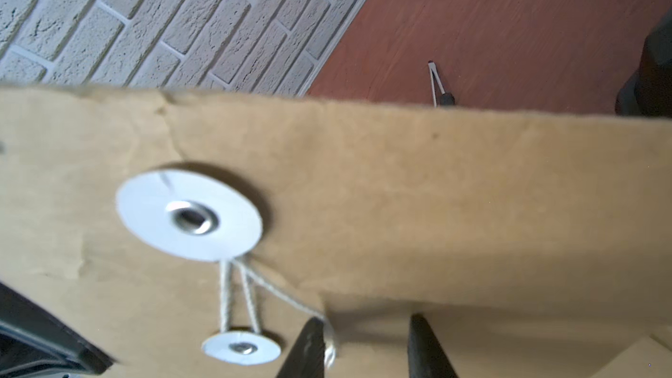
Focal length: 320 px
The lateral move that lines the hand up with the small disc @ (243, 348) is 4.3 centimetres left.
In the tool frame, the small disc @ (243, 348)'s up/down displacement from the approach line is 1.6 centimetres down.
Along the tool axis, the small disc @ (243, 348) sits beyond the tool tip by 0.8 centimetres.
